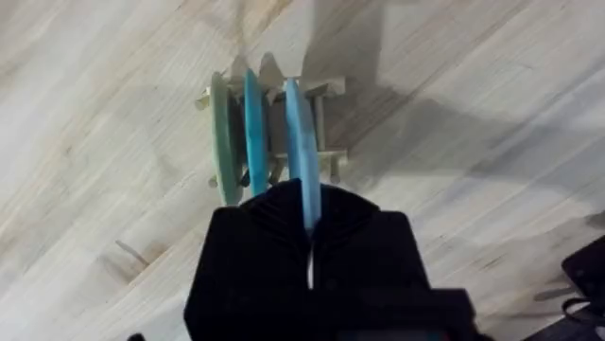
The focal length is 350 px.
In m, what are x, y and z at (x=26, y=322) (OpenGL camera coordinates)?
(-0.356, -0.200, -0.440)

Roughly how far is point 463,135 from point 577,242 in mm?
175

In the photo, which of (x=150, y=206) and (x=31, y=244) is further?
(x=31, y=244)

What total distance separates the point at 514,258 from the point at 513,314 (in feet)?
0.247

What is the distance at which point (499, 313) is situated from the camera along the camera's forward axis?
15.58 inches

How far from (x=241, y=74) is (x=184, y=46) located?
5.7 cm

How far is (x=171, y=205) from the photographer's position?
373mm

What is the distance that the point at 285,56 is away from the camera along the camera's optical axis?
1.038ft

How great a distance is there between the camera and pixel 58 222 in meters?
0.388

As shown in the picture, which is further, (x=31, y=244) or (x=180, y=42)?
(x=31, y=244)

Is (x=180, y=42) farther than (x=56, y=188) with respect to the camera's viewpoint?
No

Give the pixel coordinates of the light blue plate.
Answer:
(298, 142)

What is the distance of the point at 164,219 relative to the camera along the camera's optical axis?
1.245 feet

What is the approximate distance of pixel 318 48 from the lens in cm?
31.3

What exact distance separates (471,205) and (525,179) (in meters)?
0.056

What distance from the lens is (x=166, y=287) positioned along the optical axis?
1.343 feet

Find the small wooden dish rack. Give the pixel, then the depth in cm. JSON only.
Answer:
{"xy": [325, 155], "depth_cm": 32.9}

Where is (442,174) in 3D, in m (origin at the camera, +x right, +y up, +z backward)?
(0.136, -0.009, -0.345)

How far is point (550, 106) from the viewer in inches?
12.50
